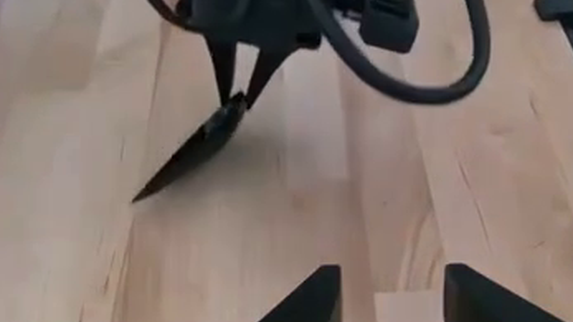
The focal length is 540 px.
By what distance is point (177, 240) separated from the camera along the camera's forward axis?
1.057 ft

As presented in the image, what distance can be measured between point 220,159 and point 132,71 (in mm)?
106

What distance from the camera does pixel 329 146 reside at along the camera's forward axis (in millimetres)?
366

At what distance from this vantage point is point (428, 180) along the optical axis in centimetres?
34.7

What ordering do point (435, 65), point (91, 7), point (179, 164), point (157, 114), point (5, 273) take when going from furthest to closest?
point (91, 7), point (435, 65), point (157, 114), point (179, 164), point (5, 273)

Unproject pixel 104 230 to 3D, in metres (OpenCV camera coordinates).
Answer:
(-0.106, 0.042, 0.327)

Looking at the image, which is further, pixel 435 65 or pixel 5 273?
pixel 435 65

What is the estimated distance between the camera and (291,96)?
0.393 m

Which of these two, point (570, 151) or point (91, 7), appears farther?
point (91, 7)

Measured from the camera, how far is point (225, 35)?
0.863 ft

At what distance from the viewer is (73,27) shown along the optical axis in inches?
17.26

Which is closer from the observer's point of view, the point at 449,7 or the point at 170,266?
the point at 170,266

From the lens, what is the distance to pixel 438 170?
13.86 inches

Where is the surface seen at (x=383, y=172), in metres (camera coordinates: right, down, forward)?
(0.065, 0.008, 0.351)

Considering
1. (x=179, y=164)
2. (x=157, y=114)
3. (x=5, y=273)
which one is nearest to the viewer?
(x=5, y=273)

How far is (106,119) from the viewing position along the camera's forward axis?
0.380 meters

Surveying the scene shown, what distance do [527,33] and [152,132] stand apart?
31.4 cm

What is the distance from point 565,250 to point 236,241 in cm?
20.3

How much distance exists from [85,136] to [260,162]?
0.385ft

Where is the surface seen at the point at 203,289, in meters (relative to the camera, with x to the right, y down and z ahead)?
(-0.046, 0.073, 0.302)

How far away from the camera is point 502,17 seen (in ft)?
1.487

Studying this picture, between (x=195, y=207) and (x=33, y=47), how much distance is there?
7.62 inches

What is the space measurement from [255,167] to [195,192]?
0.134 ft
